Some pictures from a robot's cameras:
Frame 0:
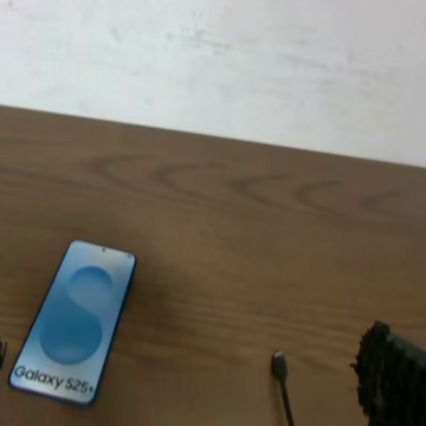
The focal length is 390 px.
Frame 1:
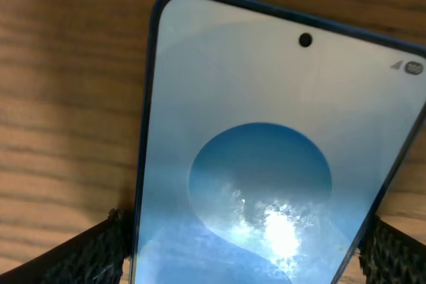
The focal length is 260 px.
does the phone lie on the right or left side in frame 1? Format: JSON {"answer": "right"}
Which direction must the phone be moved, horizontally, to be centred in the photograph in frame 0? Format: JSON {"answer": "right"}
